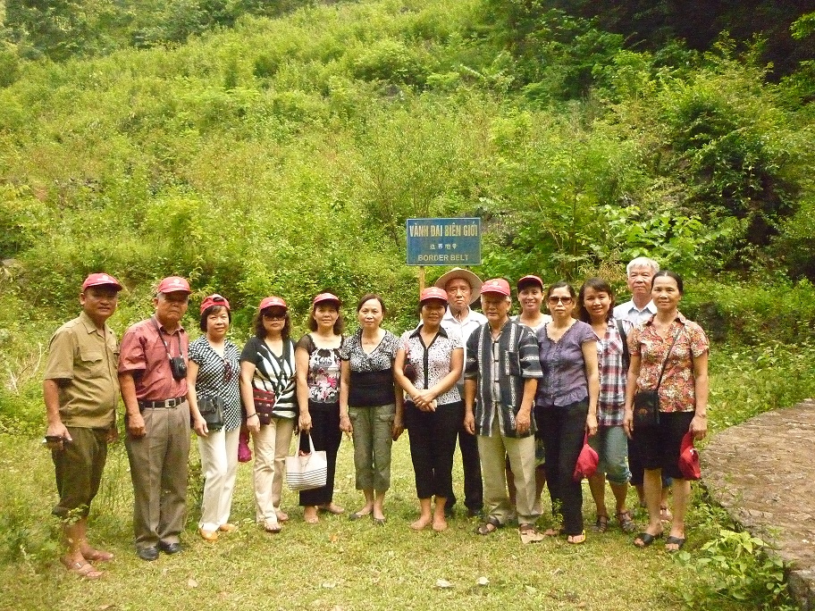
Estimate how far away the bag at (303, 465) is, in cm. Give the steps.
Opposite edges: (310, 432), (310, 489)
Actual span: about 38.4 cm
Span in pixels = 489 - 432 = 57 px
Focal length: about 780 px
Depth = focal length * actual span / span in pixels = 780 * 38.4 / 57 = 525.5 cm
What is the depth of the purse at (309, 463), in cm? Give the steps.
Opposite edges: (309, 433), (309, 489)
Actual span: about 38.3 cm
Span in pixels = 489 - 433 = 56 px
Depth = focal length * actual span / span in pixels = 780 * 38.3 / 56 = 533.5 cm
